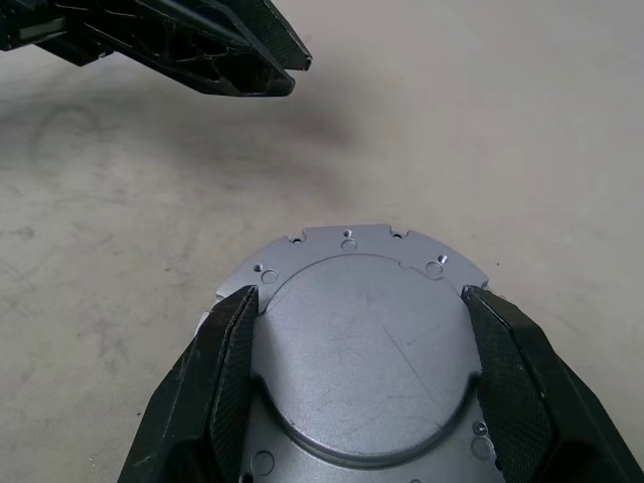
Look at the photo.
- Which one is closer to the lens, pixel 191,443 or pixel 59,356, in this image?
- pixel 191,443
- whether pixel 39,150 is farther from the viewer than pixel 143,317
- yes
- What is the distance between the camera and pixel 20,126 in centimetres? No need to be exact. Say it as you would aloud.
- eighteen centimetres
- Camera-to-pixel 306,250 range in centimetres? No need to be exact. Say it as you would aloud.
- eleven centimetres
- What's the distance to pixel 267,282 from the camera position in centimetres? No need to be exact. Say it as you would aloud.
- eleven centimetres
